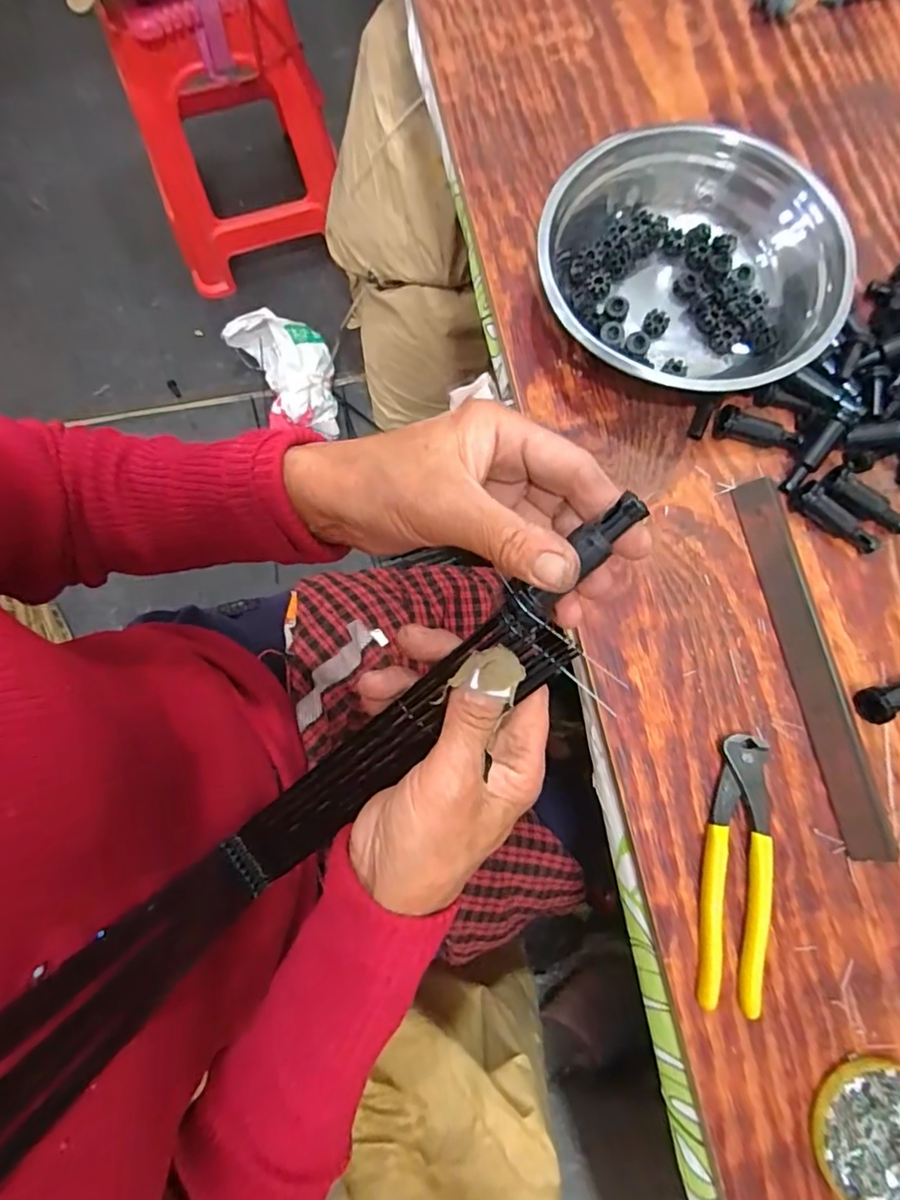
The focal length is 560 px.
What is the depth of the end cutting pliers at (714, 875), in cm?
36.3
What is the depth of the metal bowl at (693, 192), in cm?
42.6
